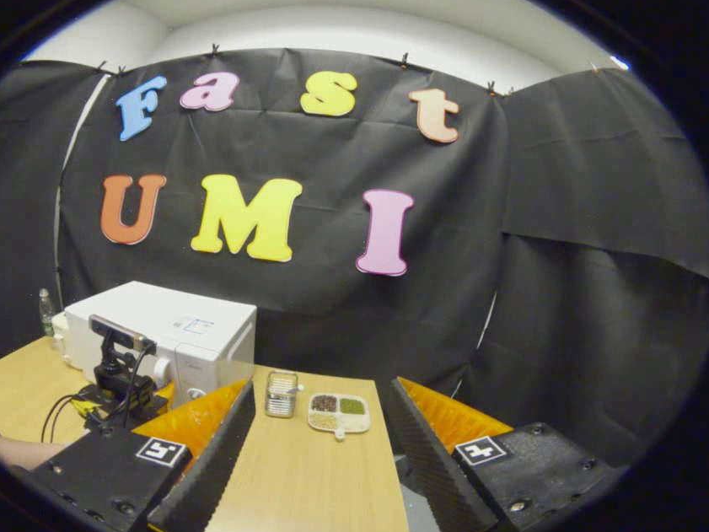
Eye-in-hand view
> What is the true 3D distance from the divided dish located at (341, 413) to the microwave oven located at (174, 333)?
approx 46.2 cm
> How far into the scene is the divided dish located at (341, 413), counting from the camera?
Depth: 59.3 cm.
> Check whether point (313, 339) lies at a greater depth than the microwave oven located at (174, 333).
Yes
> depth from camera for point (315, 436)
Around 49.8 cm.
> camera distance: point (195, 356) less than point (211, 185)?
Yes
> Quick one: point (126, 335) or point (310, 408), which is farther out from the camera?
Point (310, 408) sits farther back.
> Let me know the depth of point (127, 288).
57.4 cm or so.
> Distance between point (310, 408) and point (315, 436) please
10.5 cm or so.
